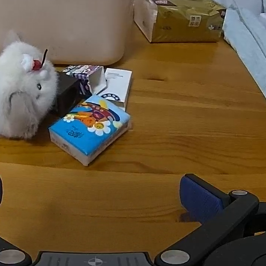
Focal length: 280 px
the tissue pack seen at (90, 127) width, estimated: 0.067m
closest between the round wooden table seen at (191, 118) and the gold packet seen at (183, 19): the round wooden table
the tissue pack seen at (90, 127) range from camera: 0.248m
